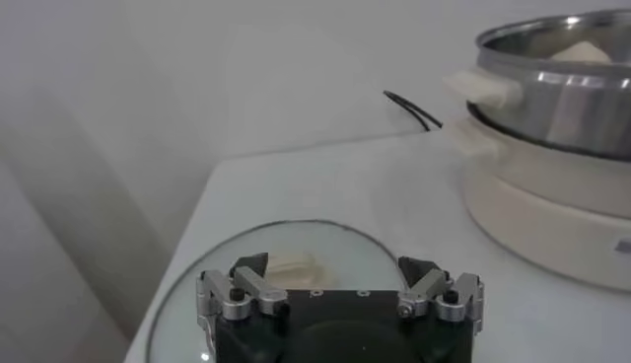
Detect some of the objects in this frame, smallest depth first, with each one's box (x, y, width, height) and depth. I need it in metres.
- stainless steel steamer pot: [456, 10, 175, 152], 0.269 m
- white electric cooker: [453, 117, 178, 173], 0.308 m
- glass pot lid: [146, 220, 258, 143], 0.409 m
- black power cord: [384, 91, 59, 41], 0.661 m

